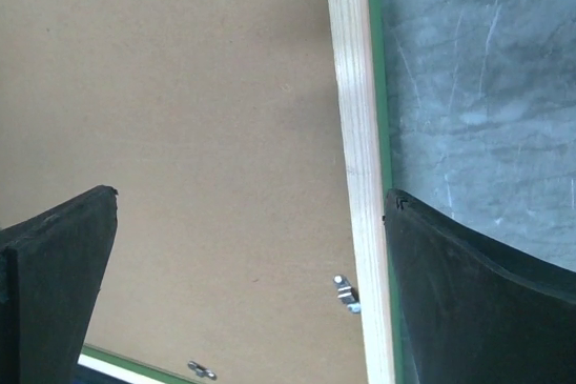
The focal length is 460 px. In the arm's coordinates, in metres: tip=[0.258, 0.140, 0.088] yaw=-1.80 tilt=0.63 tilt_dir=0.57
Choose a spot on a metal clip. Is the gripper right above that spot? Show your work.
Metal clip: at (348, 297)
Going straight down, the gripper lands at: (330, 114)
Offset right in the picture ≈ 0.016 m
Offset up in the picture ≈ -0.105 m
Picture right, in the arm's axes = (cos(yaw), sin(yaw)) = (cos(-1.80), sin(-1.80)) = (-0.227, -0.974)
Picture up, in the arm's axes = (-sin(yaw), cos(yaw)) = (0.974, -0.227)
Move = offset right · picture right + offset up · picture up = 0.016 · (-0.227, -0.974) + (-0.105) · (0.974, -0.227) = (-0.106, 0.008) m
New position = tip + move = (0.258, 0.140) + (-0.106, 0.008) = (0.152, 0.148) m
Length of the move = √((-0.106)² + 0.008²) = 0.106 m
Lined up (within 0.02 m)? 0.106 ≥ 0.02, so no
